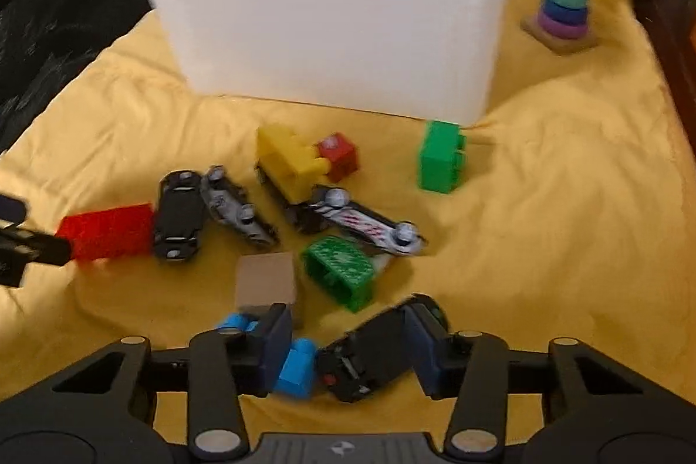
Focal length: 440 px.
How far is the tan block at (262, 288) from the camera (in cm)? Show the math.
Real size ≈ 3.1 cm
Edges: (235, 288), (298, 288)
Apparent size = 298 − 235 = 63 px
Depth = focal length × real size ÷ apparent size = 440 × 3.1 ÷ 63 = 21.7 cm
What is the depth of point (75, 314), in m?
0.228
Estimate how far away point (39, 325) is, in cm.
22.3
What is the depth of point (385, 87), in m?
0.287
